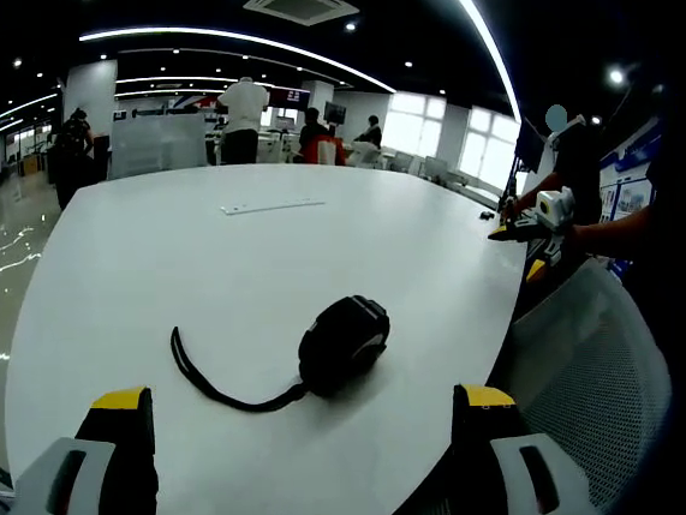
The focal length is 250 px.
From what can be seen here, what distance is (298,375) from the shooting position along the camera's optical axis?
23.0 cm

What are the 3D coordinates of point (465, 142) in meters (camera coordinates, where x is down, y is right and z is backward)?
(-2.790, 3.038, -5.225)

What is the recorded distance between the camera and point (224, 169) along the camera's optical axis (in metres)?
0.91

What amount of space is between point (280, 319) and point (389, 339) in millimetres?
135

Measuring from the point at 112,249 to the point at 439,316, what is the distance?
0.57m

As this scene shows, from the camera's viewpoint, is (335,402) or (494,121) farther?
(494,121)

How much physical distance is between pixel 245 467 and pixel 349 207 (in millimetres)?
664

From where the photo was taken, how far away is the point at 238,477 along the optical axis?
0.414 ft

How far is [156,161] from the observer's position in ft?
2.80

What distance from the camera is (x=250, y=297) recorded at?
312 millimetres

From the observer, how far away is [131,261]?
31.1cm

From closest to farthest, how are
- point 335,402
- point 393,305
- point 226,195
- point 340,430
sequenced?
1. point 340,430
2. point 335,402
3. point 393,305
4. point 226,195

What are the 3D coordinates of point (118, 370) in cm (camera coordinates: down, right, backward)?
(11.4, -22.3, -16.1)

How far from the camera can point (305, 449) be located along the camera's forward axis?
163 mm

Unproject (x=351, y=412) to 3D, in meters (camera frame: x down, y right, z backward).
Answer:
(0.142, 0.011, -0.203)

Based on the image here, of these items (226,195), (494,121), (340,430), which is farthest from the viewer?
(494,121)

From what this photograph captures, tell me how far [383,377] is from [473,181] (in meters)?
6.23

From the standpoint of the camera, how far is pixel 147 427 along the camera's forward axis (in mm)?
52

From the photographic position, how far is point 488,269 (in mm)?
548

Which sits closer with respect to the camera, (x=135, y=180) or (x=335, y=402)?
(x=335, y=402)

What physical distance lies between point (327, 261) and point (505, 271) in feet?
1.54

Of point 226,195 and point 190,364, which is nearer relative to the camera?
point 190,364

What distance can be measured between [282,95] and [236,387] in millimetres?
7053
